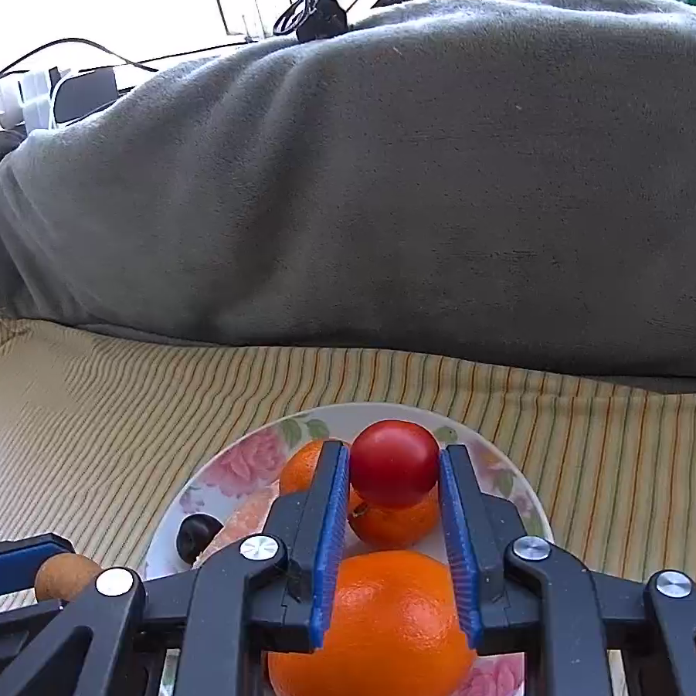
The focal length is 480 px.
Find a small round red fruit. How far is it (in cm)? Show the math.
Pixel: (391, 454)
Edge pixels: (391, 507), (396, 420)
Span in the image = √((396 − 391)² + (507 − 420)²) = 87 px
Actual span ≈ 2.3 cm
Distance = focal length × actual span / span in the image = 480 × 2.3 / 87 = 12.7 cm
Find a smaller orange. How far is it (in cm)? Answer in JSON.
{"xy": [382, 527], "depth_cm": 18.1}
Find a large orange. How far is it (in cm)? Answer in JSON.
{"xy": [395, 653], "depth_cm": 11.6}
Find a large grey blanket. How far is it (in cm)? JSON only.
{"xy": [567, 182], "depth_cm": 18.7}
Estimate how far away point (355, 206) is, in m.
0.230
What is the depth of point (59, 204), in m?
0.277
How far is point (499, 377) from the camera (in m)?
0.251
